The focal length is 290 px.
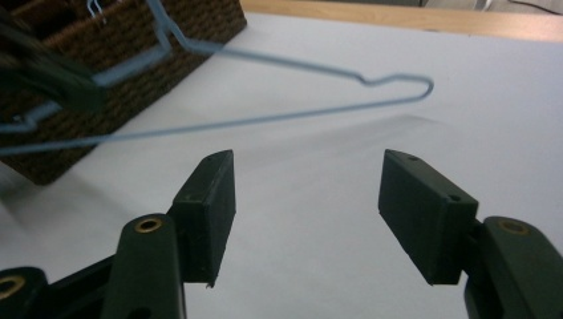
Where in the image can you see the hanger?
(266,120)

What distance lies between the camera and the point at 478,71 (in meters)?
0.302

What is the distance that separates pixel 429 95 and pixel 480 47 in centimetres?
10.0

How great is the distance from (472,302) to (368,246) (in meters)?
0.153

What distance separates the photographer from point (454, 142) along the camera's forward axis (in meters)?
0.253

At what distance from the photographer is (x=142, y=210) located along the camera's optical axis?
0.281 meters

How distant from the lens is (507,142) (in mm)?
241

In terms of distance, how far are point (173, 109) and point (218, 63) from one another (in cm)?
10.4

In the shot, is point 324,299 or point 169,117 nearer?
point 324,299

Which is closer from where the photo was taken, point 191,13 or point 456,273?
point 456,273

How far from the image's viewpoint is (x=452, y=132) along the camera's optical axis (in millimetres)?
260

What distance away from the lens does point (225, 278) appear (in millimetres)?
221

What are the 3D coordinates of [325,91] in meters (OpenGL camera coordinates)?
(0.052, 0.079, -0.335)

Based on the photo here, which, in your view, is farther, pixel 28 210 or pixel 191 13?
pixel 191 13

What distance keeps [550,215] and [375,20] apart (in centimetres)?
36.2

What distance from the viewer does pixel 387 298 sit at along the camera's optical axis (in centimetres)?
18.9

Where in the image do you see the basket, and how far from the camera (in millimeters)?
(149,95), 387 millimeters

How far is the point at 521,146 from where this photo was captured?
0.236m

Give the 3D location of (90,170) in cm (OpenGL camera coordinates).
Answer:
(-22.2, -1.4, -33.5)
